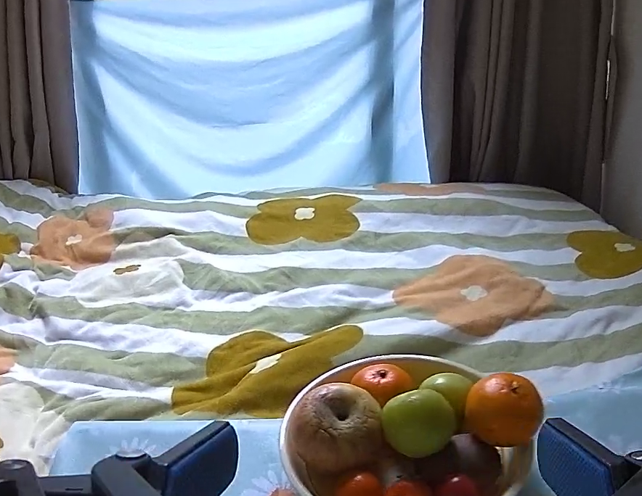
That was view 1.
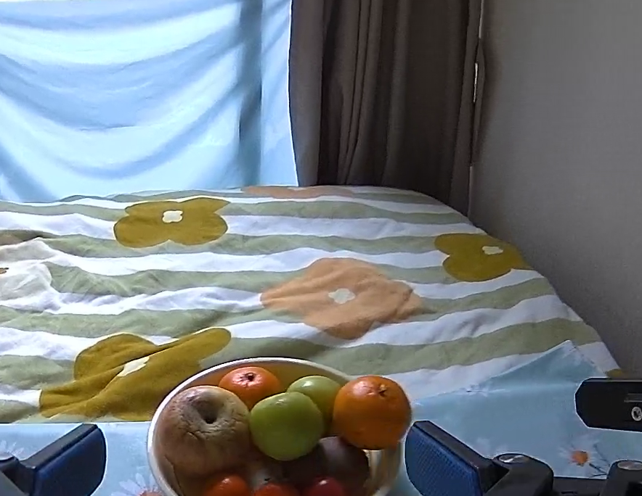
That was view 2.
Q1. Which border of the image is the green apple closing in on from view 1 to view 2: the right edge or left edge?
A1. left edge

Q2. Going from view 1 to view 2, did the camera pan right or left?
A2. right

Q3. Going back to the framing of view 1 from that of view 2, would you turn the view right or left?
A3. left

